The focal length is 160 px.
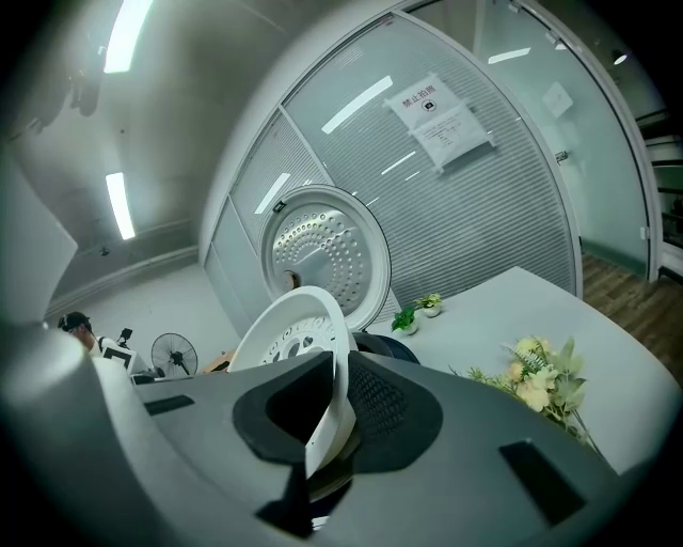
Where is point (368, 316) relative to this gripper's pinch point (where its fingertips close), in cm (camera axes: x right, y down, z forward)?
(5.3, 1.6, 13.4)

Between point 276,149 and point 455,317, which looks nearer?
point 455,317

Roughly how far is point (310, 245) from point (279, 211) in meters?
0.089

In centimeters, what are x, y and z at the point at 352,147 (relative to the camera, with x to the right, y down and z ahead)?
(7.8, -70.5, 77.6)

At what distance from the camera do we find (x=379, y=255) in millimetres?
217

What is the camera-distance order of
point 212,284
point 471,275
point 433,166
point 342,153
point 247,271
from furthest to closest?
point 212,284
point 247,271
point 342,153
point 471,275
point 433,166

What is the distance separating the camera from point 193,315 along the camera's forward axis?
2367 millimetres

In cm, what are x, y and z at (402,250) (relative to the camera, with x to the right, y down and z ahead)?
(35.2, -12.0, 84.5)

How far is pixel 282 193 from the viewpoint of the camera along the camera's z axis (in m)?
1.126

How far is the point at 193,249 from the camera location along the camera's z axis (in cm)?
247.5

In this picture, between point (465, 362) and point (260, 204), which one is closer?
point (465, 362)

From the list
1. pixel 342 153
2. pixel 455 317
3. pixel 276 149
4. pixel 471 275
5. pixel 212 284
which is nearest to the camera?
pixel 455 317

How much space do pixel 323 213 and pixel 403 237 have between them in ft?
2.263

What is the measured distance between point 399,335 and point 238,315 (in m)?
2.755

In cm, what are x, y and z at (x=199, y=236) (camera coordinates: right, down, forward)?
(-250.6, -64.0, 230.5)

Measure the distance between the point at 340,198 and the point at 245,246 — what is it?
172.7cm

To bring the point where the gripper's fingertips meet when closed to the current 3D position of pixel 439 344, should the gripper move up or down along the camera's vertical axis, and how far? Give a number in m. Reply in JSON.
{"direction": "down", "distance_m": 0.145}

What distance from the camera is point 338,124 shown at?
75.3 cm

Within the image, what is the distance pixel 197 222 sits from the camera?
2.160 m

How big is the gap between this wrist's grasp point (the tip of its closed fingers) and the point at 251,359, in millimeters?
160

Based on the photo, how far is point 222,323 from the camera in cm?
267.9

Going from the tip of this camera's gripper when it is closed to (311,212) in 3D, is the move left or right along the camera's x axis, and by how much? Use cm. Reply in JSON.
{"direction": "left", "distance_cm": 4.0}

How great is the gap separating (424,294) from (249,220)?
1632mm

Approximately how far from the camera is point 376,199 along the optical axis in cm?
82.2

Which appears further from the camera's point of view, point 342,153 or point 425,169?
point 342,153

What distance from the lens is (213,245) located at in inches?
82.51

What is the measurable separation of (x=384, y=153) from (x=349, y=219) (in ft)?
2.492
